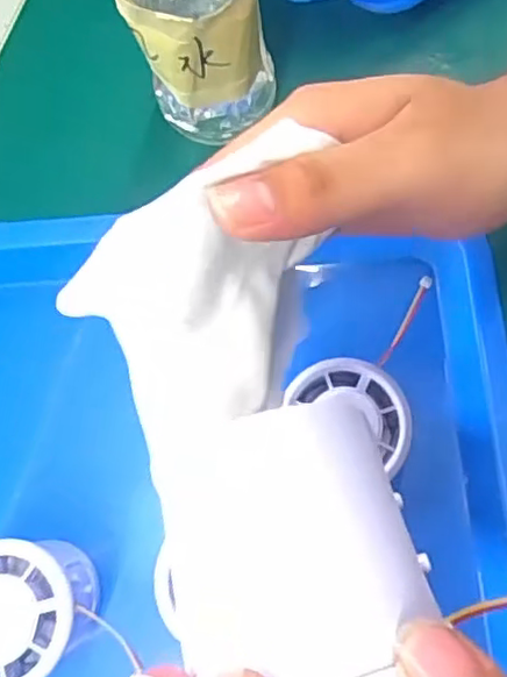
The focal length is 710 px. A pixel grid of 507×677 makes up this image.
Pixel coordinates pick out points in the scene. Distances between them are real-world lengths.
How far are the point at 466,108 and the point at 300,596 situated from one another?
0.15 metres

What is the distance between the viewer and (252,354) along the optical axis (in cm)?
22.6

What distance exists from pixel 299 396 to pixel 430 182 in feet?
0.44

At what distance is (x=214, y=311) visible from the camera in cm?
21.3

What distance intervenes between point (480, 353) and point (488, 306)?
0.077 feet

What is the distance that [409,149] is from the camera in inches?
7.91

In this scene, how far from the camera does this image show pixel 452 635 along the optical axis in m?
0.13

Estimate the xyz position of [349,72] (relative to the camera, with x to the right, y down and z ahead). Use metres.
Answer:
(0.056, -0.154, 0.392)

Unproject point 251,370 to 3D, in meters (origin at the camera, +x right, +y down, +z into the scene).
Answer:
(0.000, 0.009, 0.226)

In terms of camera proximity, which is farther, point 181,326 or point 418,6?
point 418,6

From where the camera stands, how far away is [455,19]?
0.39m

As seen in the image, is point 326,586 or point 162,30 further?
point 162,30

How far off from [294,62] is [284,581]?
1.023 ft

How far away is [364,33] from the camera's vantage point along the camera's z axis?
380 millimetres

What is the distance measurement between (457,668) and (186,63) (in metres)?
0.27

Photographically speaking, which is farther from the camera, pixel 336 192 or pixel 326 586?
pixel 336 192

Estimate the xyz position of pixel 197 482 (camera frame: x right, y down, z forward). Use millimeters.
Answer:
(-12, 31, 164)

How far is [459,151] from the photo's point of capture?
0.670 feet

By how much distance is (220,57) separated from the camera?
0.31 m

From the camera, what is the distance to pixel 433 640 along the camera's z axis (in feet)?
0.42

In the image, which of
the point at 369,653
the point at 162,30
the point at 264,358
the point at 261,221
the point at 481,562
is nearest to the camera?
the point at 369,653

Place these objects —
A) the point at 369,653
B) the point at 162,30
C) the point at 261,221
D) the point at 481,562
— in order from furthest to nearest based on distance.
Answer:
the point at 481,562
the point at 162,30
the point at 261,221
the point at 369,653
